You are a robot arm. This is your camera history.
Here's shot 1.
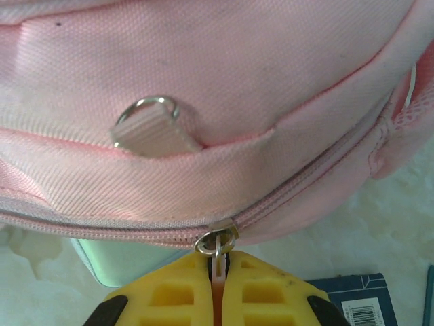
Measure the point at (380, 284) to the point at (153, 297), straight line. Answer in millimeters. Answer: 206 mm
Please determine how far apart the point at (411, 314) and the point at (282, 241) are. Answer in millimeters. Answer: 113 mm
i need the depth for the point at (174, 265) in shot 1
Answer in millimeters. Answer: 81 mm
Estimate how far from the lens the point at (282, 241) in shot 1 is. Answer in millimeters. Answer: 214 mm
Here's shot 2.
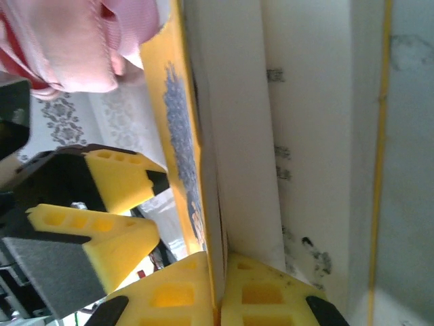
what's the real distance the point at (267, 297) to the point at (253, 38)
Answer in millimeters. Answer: 73 mm
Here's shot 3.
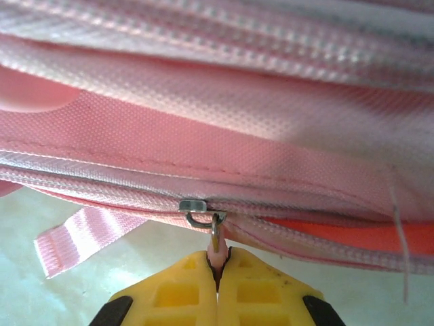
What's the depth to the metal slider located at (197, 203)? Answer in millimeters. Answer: 74 mm
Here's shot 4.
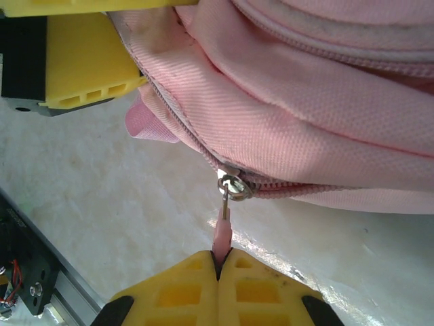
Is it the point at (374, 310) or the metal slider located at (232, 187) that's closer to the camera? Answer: the metal slider located at (232, 187)
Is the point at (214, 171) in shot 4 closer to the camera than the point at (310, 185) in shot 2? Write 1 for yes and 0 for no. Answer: 0
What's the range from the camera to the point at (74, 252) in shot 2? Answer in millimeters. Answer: 124 mm
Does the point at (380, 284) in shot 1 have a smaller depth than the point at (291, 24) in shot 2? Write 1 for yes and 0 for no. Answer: 0
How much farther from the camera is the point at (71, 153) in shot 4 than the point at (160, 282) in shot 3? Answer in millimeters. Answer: 204 mm
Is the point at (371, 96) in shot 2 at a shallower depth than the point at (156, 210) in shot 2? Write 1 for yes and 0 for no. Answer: 1
